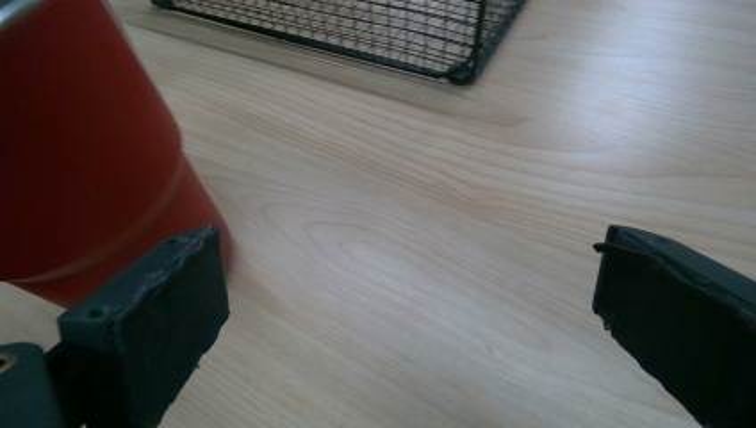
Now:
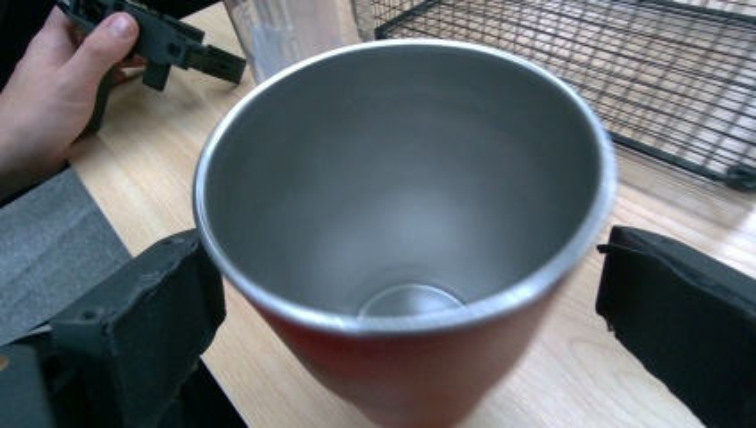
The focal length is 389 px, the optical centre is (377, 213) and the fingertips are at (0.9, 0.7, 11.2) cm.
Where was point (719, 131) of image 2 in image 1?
[431, 35]
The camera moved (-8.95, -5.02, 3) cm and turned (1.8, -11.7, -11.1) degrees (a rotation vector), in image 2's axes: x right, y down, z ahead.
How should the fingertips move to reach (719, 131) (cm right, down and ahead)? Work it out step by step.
Match in image 1: (431, 35)
Lens distortion: small
Without the rotation = (431, 35) rotated by (-1.8, 11.7, 11.1) degrees = (548, 62)
Disparity in x = 548 - 719 = -171 px
Pixels from centre = 548 - 377 = 171 px
Depth = (focal length × move right - pixels from centre × move ahead) / disparity = (389 × (-8.95) - 171 × 3) / (-171) = (-3481.55 - 513) / (-171) = -3994.55 / (-171) = 23.4 cm
Right of the camera ≈ 20.8 cm
Down from the camera ≈ -5.0 cm
From the fingertips = (right, down, depth) - fingertips = (20.8, -5.0, 23.4) - (0.9, 0.7, 11.2) = (19.9, -5.7, 12.2) cm
Between the fingers? no
